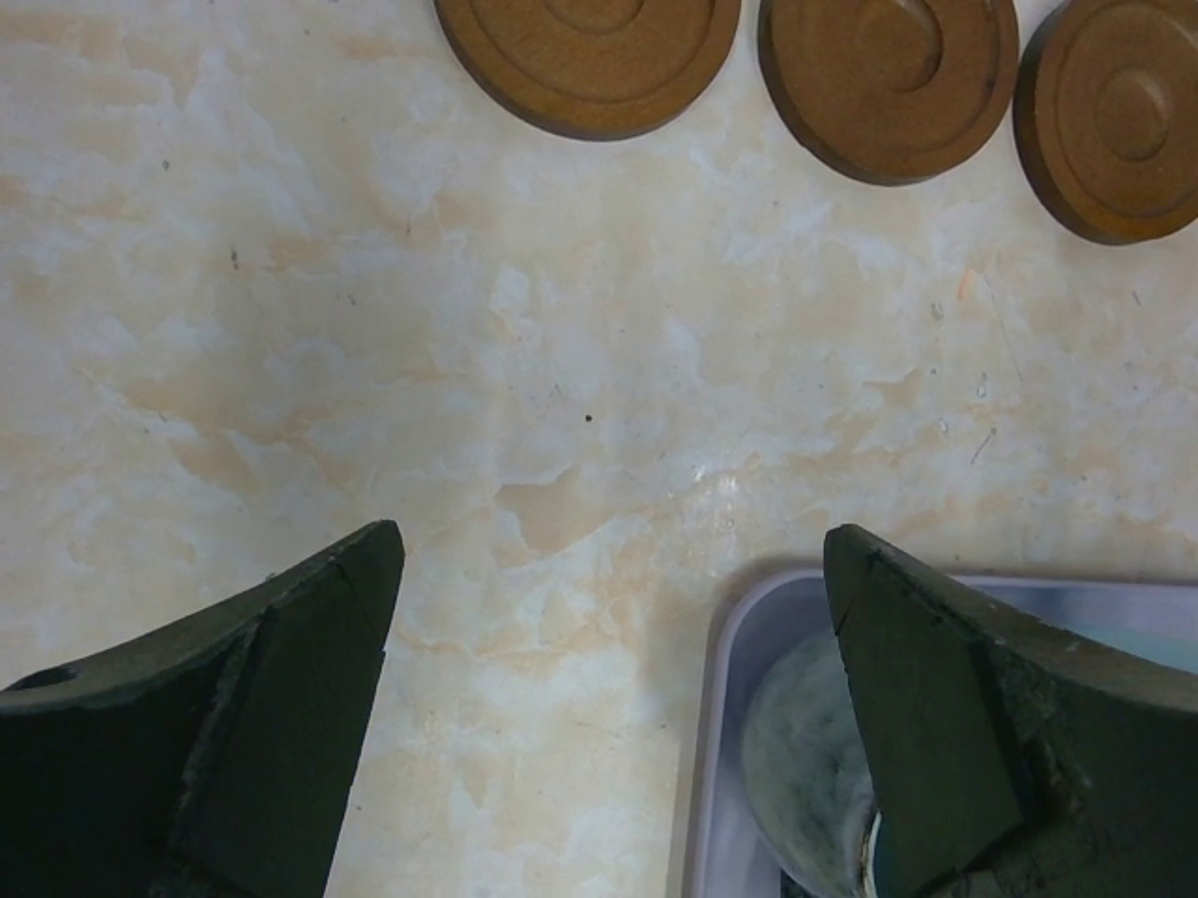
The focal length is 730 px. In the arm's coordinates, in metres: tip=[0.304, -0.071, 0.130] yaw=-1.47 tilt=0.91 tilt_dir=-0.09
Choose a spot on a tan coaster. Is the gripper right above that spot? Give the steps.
Tan coaster: at (1109, 79)
Spot straight below the gripper: (540, 509)
Gap right in the picture ≈ 0.240 m
Gap up in the picture ≈ 0.177 m
Picture right, in the arm's axes = (cos(yaw), sin(yaw)) = (cos(-1.47), sin(-1.47)) = (0.101, -0.995)
Picture up, in the arm's axes = (-sin(yaw), cos(yaw)) = (0.995, 0.101)
Move = gap right · picture right + gap up · picture up = 0.240 · (0.101, -0.995) + 0.177 · (0.995, 0.101) = (0.200, -0.221) m
New position = tip + move = (0.304, -0.071) + (0.200, -0.221) = (0.504, -0.292) m
Distance to move = √(0.200² + (-0.221)²) = 0.298 m
Lined up (within 0.02 m)? 0.298 ≥ 0.02, so no
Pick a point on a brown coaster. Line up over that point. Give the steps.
Brown coaster: at (592, 70)
Spot straight below the gripper: (540, 509)
Gap right in the picture ≈ 0.016 m
Gap up in the picture ≈ 0.153 m
Picture right, in the arm's axes = (cos(yaw), sin(yaw)) = (cos(-1.47), sin(-1.47)) = (0.101, -0.995)
Picture up, in the arm's axes = (-sin(yaw), cos(yaw)) = (0.995, 0.101)
Move = gap right · picture right + gap up · picture up = 0.016 · (0.101, -0.995) + 0.153 · (0.995, 0.101) = (0.154, 0.000) m
New position = tip + move = (0.304, -0.071) + (0.154, 0.000) = (0.458, -0.071) m
Distance to move = √(0.154² + 0.000²) = 0.154 m
Lined up before the move (within 0.02 m)? 0.154 ≥ 0.02, so no
